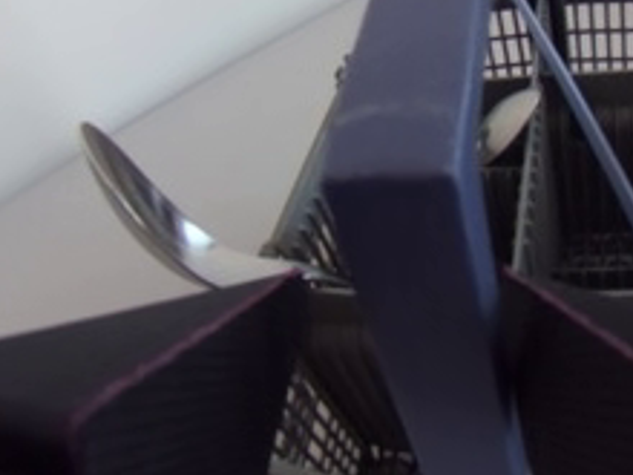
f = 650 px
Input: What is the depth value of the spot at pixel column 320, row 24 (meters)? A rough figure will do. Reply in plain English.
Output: 0.54 meters, roughly.
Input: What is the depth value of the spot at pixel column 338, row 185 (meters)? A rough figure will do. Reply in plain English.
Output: 0.08 meters, roughly.
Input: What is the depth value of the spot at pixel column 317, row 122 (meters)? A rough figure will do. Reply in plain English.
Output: 0.44 meters, roughly.
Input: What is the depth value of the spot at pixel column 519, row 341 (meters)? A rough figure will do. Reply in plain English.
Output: 0.09 meters, roughly.
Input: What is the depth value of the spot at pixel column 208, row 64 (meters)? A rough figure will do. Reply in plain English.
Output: 0.55 meters, roughly.
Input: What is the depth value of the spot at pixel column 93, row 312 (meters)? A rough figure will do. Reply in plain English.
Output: 0.39 meters, roughly.
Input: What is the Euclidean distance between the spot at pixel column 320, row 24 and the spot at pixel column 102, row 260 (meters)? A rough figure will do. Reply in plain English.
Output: About 0.28 meters apart.
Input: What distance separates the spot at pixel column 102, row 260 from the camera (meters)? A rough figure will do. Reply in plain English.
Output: Close to 0.42 meters.
